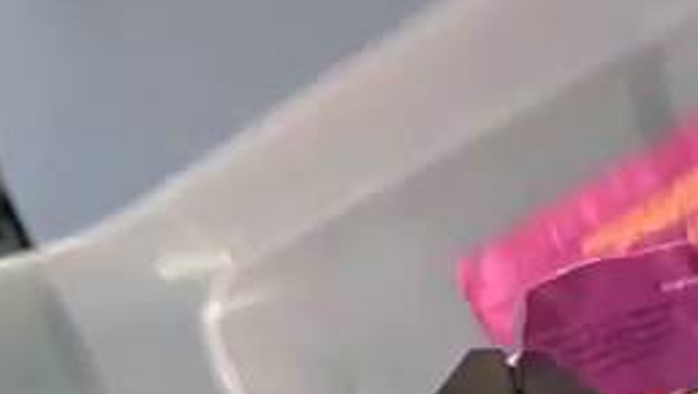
Depth estimate for the spot at pixel <568, 14>, please. (Unit: cm) Format: JSON
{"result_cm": 17}
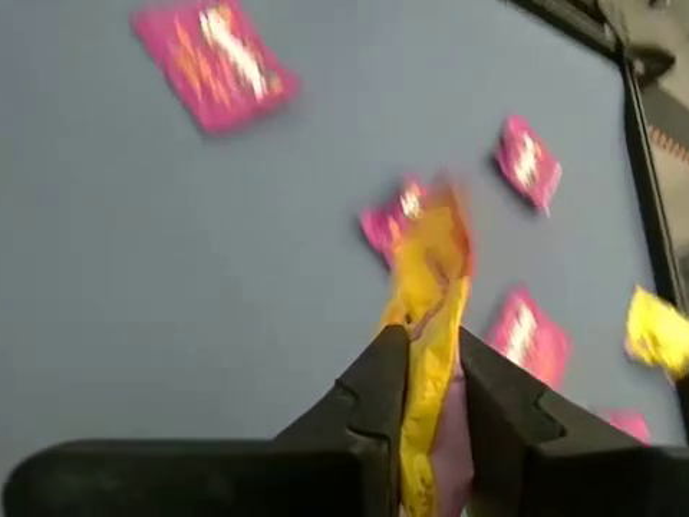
Depth estimate for the spot at pixel <266, 410>, please. (Unit: cm) Format: JSON
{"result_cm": 25}
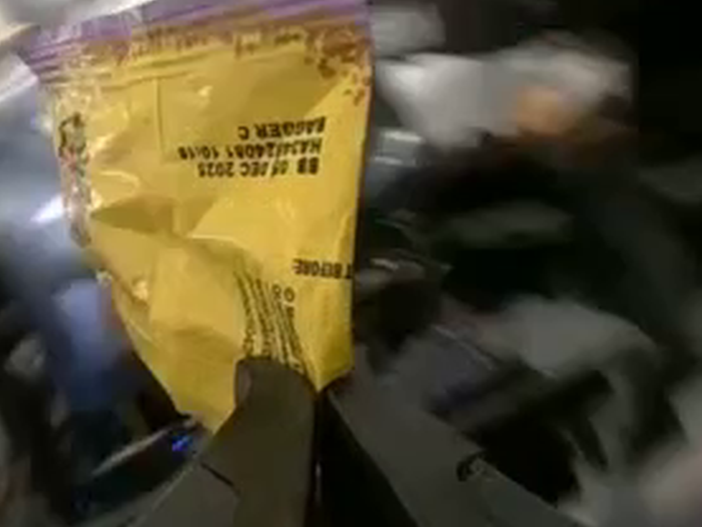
Depth estimate for the spot at pixel <399, 416>, please. (Unit: cm) Format: JSON
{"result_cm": 9}
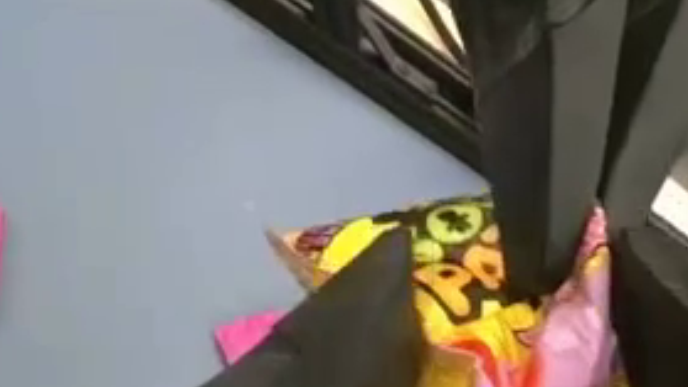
Depth estimate for the spot at pixel <432, 245>, please. (Unit: cm) Format: JSON
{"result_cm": 12}
